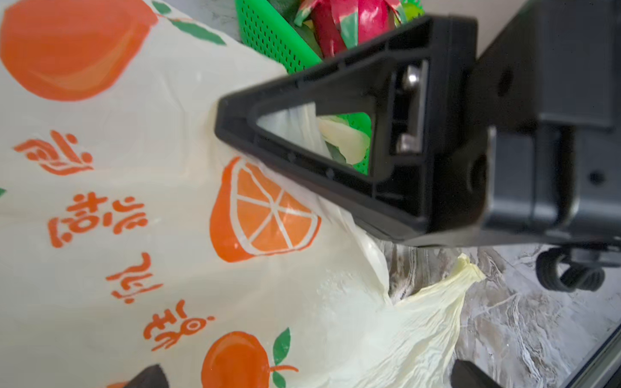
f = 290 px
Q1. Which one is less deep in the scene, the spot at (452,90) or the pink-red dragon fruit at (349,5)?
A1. the spot at (452,90)

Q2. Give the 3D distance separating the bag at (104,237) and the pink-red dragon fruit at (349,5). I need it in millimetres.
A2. about 301mm

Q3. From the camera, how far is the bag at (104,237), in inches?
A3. about 5.0in

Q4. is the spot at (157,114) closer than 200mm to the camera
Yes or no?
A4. yes

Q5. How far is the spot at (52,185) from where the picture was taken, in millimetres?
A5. about 124mm

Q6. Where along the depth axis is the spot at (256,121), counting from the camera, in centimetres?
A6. about 10.9cm

